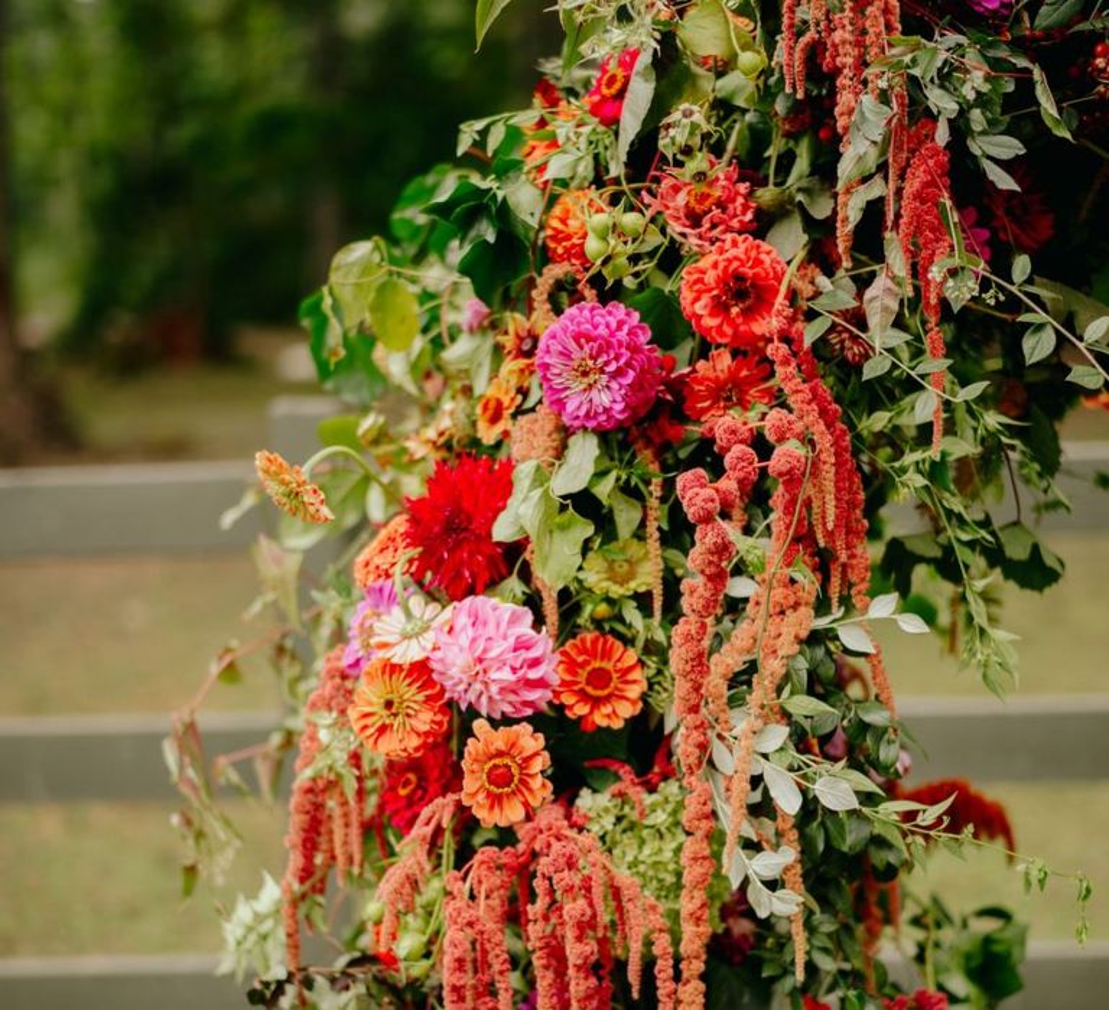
Please tell me how long the drooping flower tassel seen at (319,807) is.
=> about 0.8 feet
open gripper how much for the pink dahlia seen at (598,367)?
=> about 0.3 feet
Tell me how far it is between the orange red bloom seen at (735,292) and the hanging amaranthus tassel seen at (929,244).
=> about 0.5 feet
For this image, determine the depth of the hanging amaranthus tassel seen at (929,244).
=> about 4.2 feet
Does the dark red flower seen at (461,525) fit in 0.12 feet of space side to side? True or false?
=> false
Tell me the width of the drooping flower tassel seen at (319,807) in the real world.
=> about 0.2 feet
For this image, determine the depth of the drooping flower tassel seen at (319,807).
=> about 4.8 feet
Can you estimate how far the dark red flower seen at (461,525) is from the drooping flower tassel seen at (319,807)?
=> about 0.8 feet
